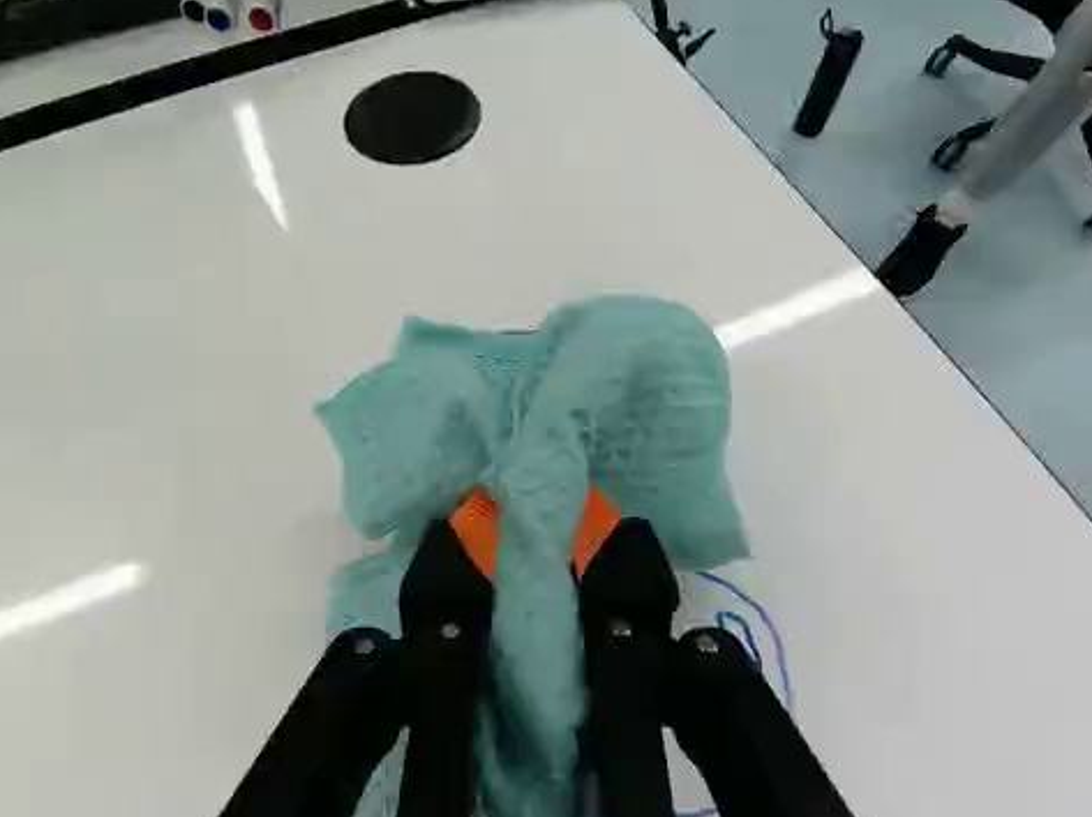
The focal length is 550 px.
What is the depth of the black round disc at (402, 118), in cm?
36.5
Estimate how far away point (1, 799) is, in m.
0.204
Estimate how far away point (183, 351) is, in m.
0.292
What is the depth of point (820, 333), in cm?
29.1
